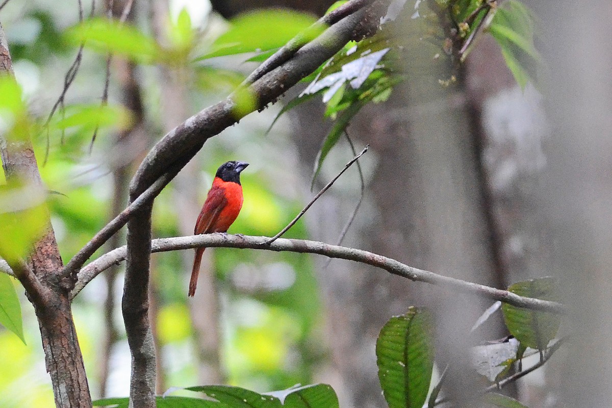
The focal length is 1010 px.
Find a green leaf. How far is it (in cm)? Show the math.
Pixel: (262, 32)
Edges: (196, 59), (315, 19)
Span in the image = √((315 - 196)² + (59 - 19)²) = 126 px
Physical span ≈ 12.5 cm
Distance = focal length · physical span / span in the image = 1010 · 12.5 / 126 = 100.2 cm
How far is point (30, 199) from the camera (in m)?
1.009
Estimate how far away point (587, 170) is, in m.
0.955
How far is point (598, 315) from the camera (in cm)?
94.8
